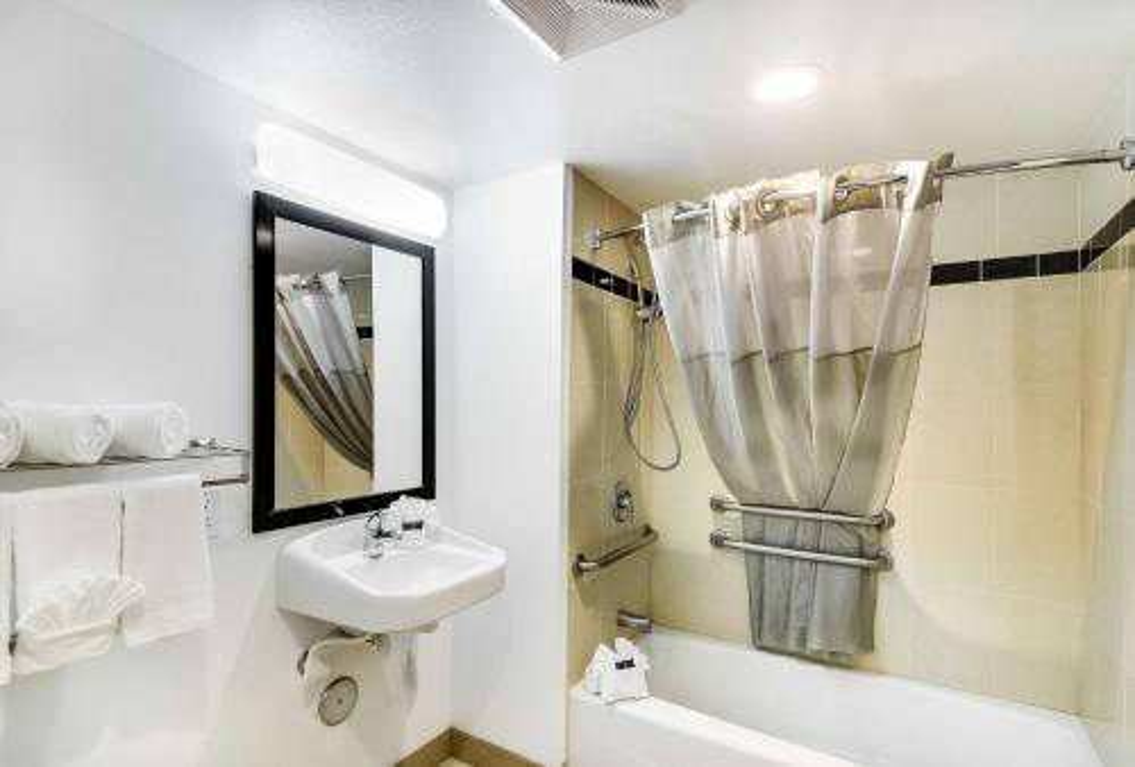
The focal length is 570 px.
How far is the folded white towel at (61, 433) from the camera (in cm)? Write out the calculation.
Opposite edges: (21, 433), (113, 433)
Physical span ≈ 16.7 cm
Apparent span = 113 − 21 = 92 px
Distance from the camera = focal length × physical span ÷ apparent span = 570 × 16.7 ÷ 92 = 103.5 cm
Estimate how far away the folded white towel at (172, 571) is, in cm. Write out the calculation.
Opposite edges: (167, 477), (167, 637)
Physical span ≈ 34.1 cm
Apparent span = 637 − 477 = 160 px
Distance from the camera = focal length × physical span ÷ apparent span = 570 × 34.1 ÷ 160 = 121.5 cm
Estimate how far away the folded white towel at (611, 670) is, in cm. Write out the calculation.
Opposite edges: (585, 670), (649, 670)
Physical span ≈ 21.6 cm
Apparent span = 649 − 585 = 64 px
Distance from the camera = focal length × physical span ÷ apparent span = 570 × 21.6 ÷ 64 = 192.4 cm
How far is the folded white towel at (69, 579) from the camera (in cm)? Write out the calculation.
Opposite edges: (74, 485), (74, 661)
Physical span ≈ 32.8 cm
Apparent span = 661 − 485 = 176 px
Distance from the camera = focal length × physical span ÷ apparent span = 570 × 32.8 ÷ 176 = 106.2 cm
